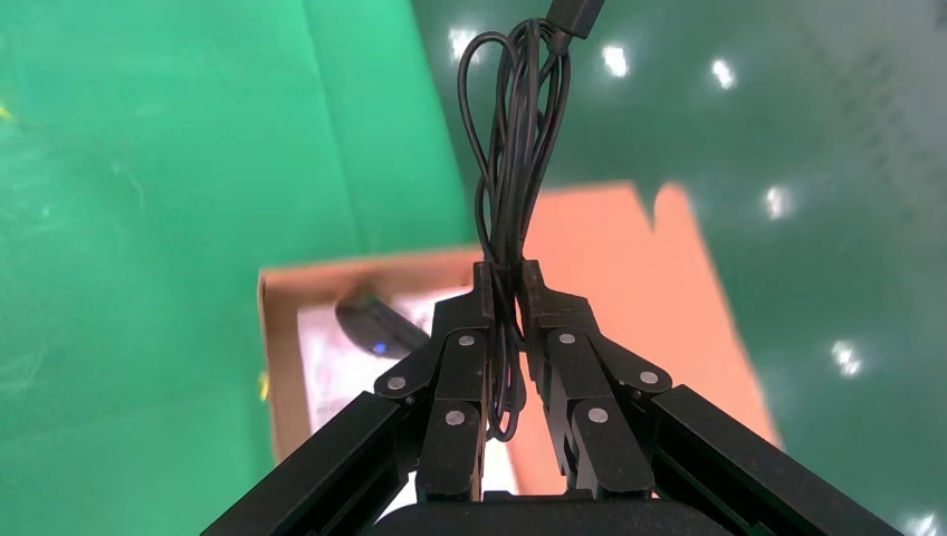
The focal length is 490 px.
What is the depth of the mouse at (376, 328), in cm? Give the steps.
Actual span ≈ 3.5 cm
Edge pixels: (362, 348), (392, 308)
Span in the image = √((392 − 362)² + (348 − 308)²) = 50 px
Distance = focal length × actual span ÷ span in the image = 490 × 3.5 ÷ 50 = 34.3 cm
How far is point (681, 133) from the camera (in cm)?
56.2
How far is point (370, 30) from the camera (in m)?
0.483
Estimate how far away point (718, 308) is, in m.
0.450
